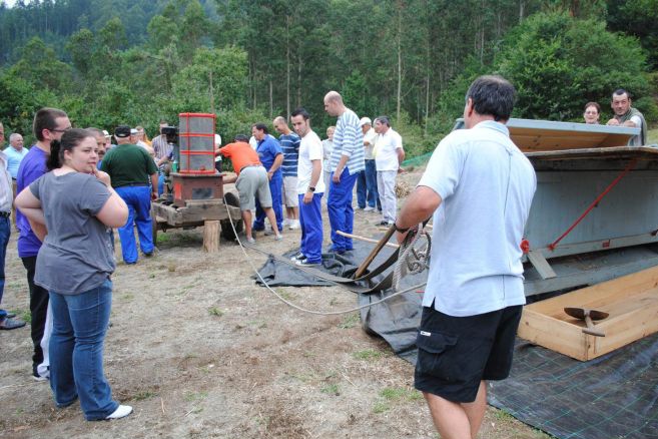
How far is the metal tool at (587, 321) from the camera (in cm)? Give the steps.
Opposite edges: (563, 309), (608, 317)
True size parallel to the image plane: about 37.9 cm
Size in the image = sqrt((608 - 563)^2 + (317 - 309)^2) = 46 px
Focal length: about 500 px
Distance from the camera = focal length * true size / size in the image = 500 * 37.9 / 46 = 412.0 cm
